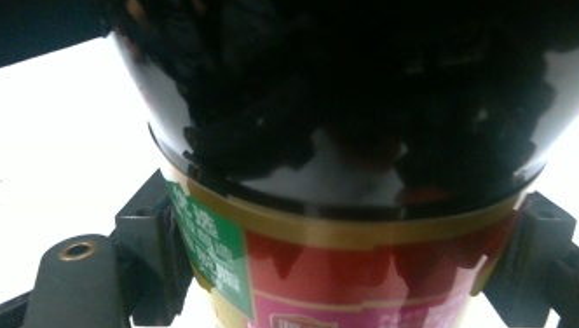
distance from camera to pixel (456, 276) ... 61 mm.
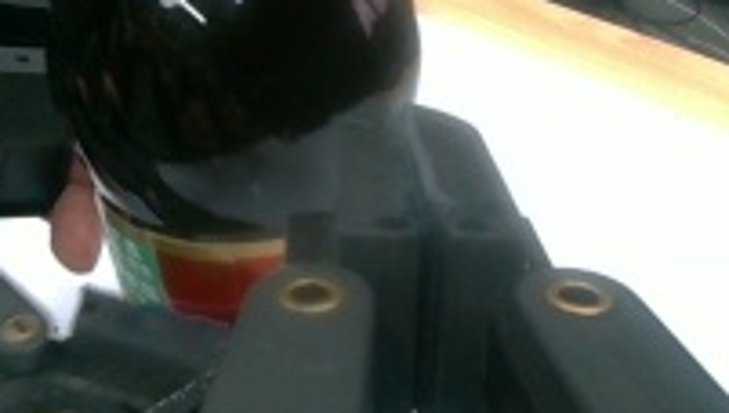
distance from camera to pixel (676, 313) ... 291 mm.
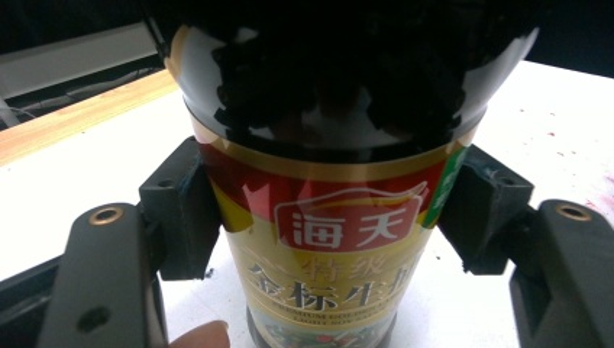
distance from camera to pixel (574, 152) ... 249 mm.
